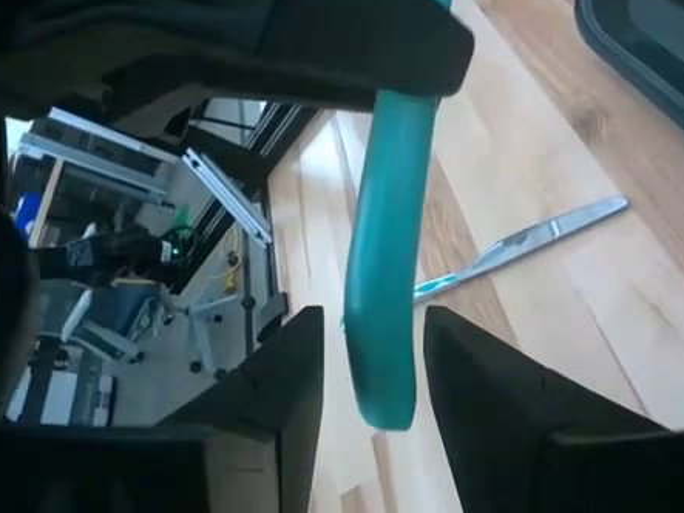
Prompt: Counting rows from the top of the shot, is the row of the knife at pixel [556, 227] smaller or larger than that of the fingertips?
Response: The row number is smaller for the knife at pixel [556, 227].

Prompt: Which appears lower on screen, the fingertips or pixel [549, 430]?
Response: Pixel [549, 430] is lower in the photo.

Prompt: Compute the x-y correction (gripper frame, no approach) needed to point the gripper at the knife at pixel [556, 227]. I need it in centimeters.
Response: It's 11.6 centimeters right and 3.6 centimeters down in the gripper's frame.

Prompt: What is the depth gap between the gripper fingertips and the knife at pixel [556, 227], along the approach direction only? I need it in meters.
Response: 0.165 meters more.

